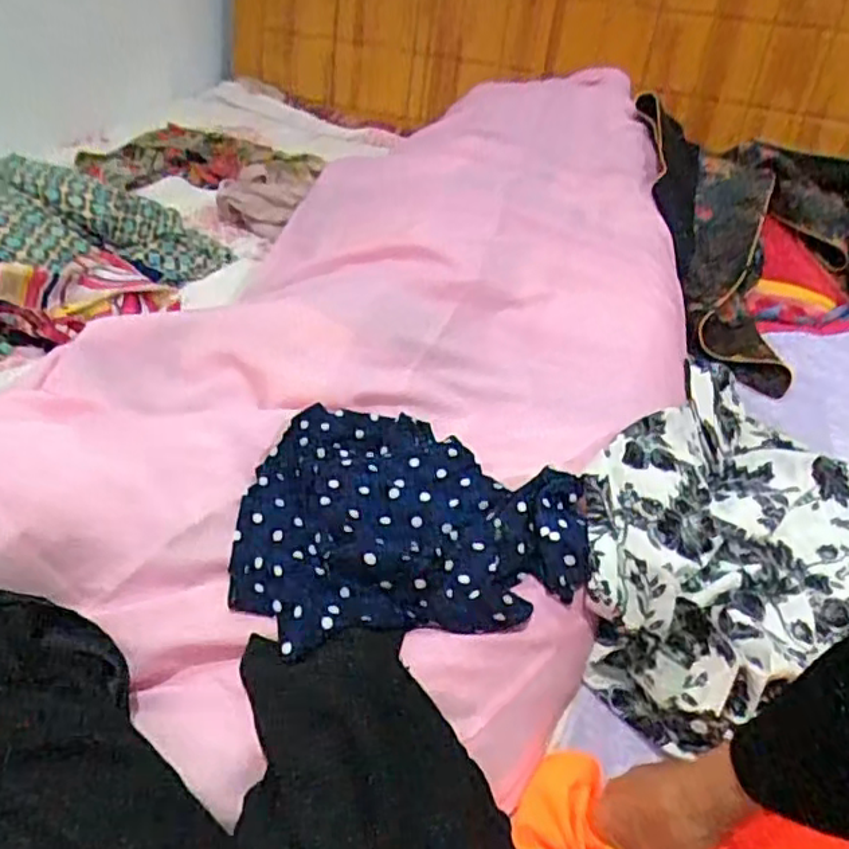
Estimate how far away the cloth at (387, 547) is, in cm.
64.1
